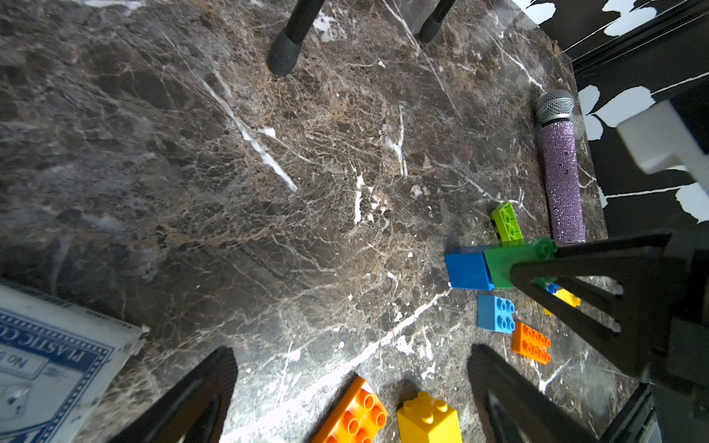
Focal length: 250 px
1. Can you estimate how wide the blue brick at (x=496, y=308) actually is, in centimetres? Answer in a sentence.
I'd estimate 3.6 cm.
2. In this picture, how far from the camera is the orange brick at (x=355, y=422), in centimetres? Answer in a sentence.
The camera is 16.1 cm from the orange brick at (x=355, y=422).
